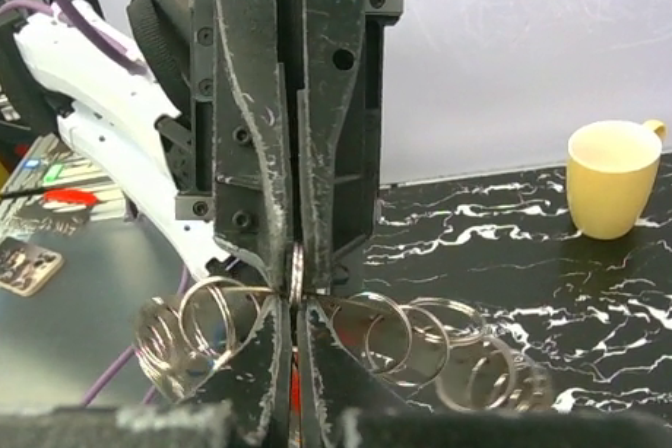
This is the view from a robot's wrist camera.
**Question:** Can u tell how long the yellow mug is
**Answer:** About 118 millimetres, I think.

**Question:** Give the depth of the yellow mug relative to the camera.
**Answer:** I'd estimate 561 millimetres.

